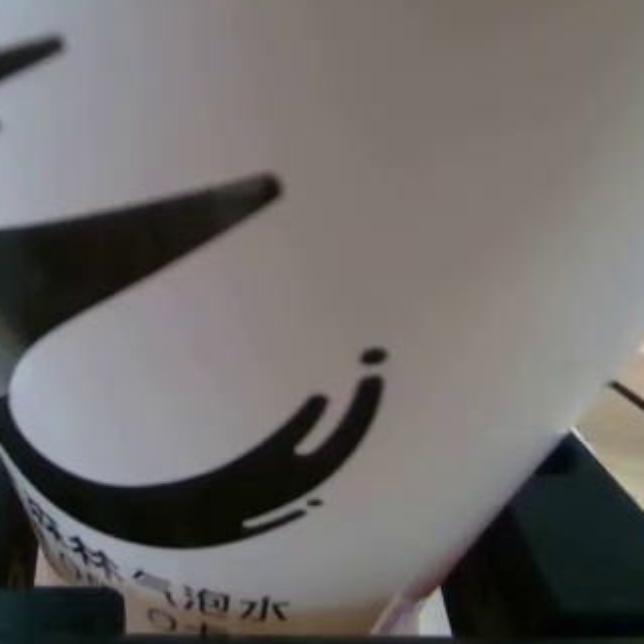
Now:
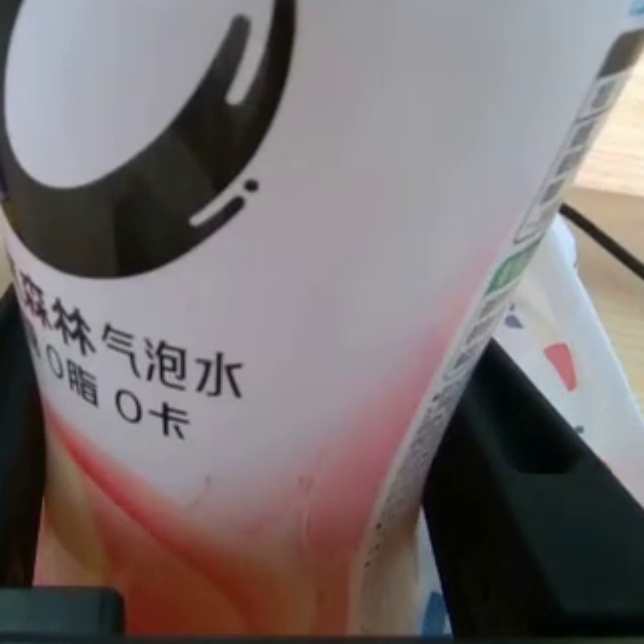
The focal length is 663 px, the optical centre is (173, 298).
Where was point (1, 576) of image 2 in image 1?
on the gripper
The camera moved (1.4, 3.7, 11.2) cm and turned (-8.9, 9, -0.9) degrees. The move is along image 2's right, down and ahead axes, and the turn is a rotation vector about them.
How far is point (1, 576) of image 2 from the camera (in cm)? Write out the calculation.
In image 1: it moves with the camera, so can't triangulate
Estimated depth ≈ 7.5 cm
